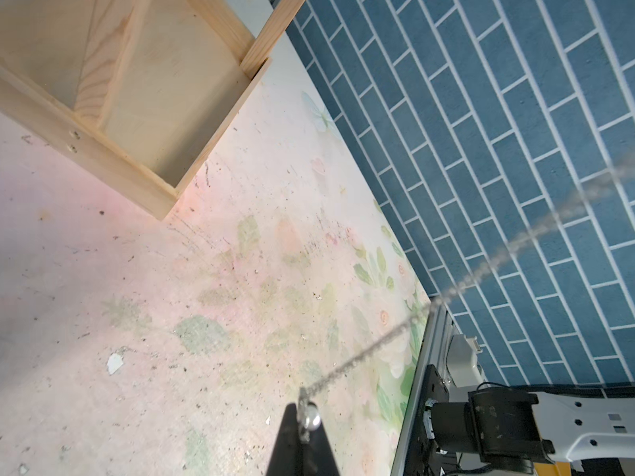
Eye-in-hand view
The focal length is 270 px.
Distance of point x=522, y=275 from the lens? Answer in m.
0.582 metres.
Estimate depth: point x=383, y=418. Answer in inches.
14.0 inches.
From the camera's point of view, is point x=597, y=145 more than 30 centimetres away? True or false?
True.
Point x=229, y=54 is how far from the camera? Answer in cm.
38.5 centimetres.
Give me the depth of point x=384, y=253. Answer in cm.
54.4 centimetres.
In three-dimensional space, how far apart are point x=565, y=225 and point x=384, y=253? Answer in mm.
321 millimetres.
